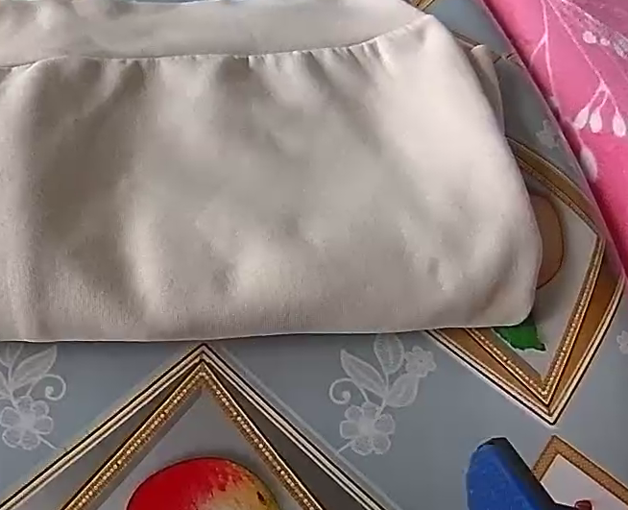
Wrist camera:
Query: How far is the point at <423, 331> from where the picture was taken?
Result: 25.7 centimetres
Query: How far is the fruit-patterned tablecloth at pixel <194, 423> from where the picture was taken?
Result: 21.5 centimetres
Query: How far is the cream garment at pixel <88, 192> from where the picture was taken?
Result: 23.5 centimetres
Query: How far is the point at <22, 62> from where the picture was taken?
Result: 28.5 centimetres
